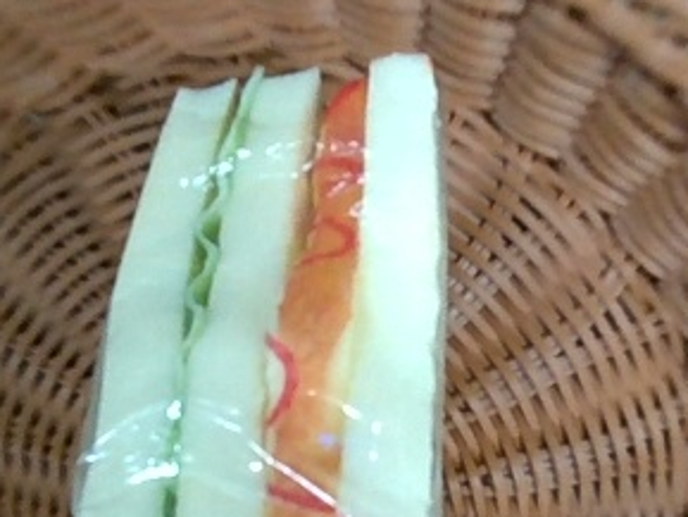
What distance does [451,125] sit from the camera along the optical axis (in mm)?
212

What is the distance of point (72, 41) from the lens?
0.670 ft

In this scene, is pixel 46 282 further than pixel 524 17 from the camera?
Yes

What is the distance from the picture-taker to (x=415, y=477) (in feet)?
0.420

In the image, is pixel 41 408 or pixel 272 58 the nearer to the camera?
pixel 272 58

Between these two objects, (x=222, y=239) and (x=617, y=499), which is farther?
(x=617, y=499)

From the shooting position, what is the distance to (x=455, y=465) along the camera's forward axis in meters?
0.222

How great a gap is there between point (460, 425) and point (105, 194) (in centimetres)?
10.1

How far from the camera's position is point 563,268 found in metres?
0.213

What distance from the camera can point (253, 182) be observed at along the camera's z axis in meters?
0.158

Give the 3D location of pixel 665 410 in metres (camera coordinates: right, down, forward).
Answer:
(0.076, 0.036, 0.214)

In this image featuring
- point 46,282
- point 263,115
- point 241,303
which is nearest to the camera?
point 241,303

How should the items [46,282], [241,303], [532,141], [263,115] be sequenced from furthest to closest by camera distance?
1. [46,282]
2. [532,141]
3. [263,115]
4. [241,303]

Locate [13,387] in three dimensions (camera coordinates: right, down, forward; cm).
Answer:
(-8.3, 3.3, 23.5)

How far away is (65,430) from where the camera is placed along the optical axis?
9.24 inches

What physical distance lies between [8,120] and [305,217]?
0.335ft

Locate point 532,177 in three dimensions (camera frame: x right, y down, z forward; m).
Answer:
(0.043, -0.018, 0.212)

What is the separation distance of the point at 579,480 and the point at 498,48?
0.103 meters

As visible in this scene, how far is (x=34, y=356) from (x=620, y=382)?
0.144m

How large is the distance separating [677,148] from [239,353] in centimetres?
9.7

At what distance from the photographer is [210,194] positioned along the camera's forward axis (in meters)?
0.158

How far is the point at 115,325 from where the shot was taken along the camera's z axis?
14.5 cm
